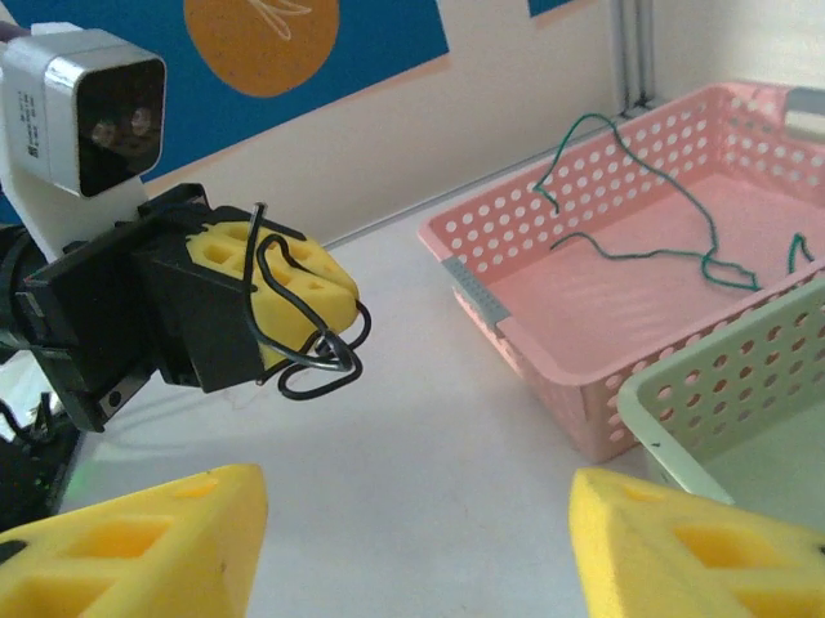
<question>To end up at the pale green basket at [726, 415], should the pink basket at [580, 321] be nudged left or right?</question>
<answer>right</answer>
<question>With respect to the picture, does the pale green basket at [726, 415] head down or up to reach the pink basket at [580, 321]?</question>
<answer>up</answer>
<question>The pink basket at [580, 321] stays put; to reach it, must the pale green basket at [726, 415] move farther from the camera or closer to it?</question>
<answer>farther</answer>
